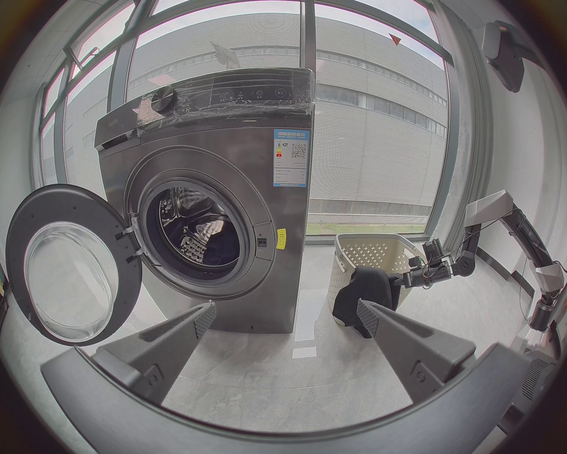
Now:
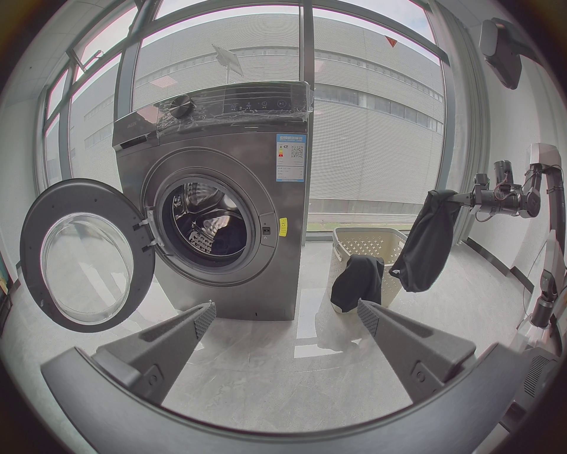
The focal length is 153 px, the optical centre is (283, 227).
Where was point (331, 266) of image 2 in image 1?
[333, 274]
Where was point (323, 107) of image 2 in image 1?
[321, 107]
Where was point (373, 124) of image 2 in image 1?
[376, 123]
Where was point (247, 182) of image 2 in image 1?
[239, 187]
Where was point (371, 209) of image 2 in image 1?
[372, 212]
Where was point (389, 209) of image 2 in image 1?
[390, 212]
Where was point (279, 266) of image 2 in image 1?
[277, 280]
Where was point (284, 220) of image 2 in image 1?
[283, 231]
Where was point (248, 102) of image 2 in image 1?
[240, 91]
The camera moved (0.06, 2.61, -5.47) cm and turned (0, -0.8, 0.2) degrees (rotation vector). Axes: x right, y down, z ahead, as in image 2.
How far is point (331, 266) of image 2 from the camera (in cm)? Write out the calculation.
Match in image 1: (333, 274)
Lens distortion: small
With the camera's turn undone = (333, 274) rotated by (0, 0.8, -0.2) degrees = (336, 274)
Parallax in y = 274 - 266 = 8 px, too small to triangulate
Depth ≈ 71.3 cm
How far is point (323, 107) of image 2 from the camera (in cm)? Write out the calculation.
Match in image 1: (321, 107)
Lens distortion: too large to triangulate
Depth ≈ 89.1 cm
